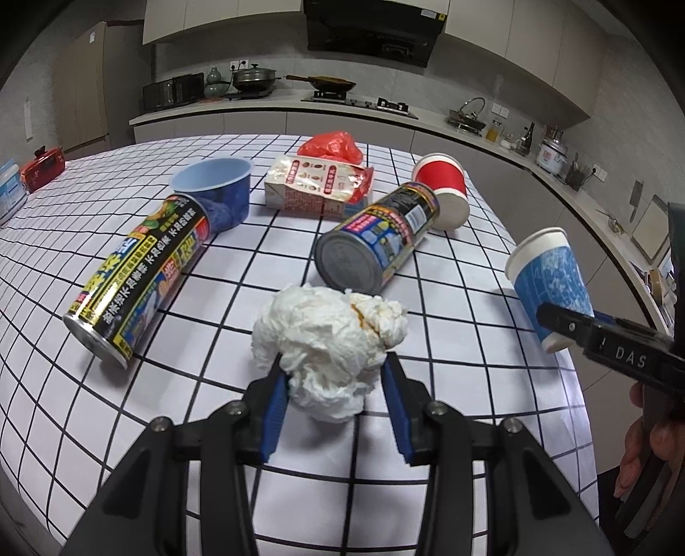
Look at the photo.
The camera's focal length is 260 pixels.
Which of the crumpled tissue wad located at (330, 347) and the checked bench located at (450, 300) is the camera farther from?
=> The checked bench
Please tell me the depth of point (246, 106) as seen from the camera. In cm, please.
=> 126.9 cm
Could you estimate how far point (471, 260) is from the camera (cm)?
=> 24.3 cm
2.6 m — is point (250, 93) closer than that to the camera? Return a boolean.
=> True
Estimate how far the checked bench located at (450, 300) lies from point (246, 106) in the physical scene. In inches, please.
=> 67.2 in
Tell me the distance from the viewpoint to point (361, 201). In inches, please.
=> 9.4 in
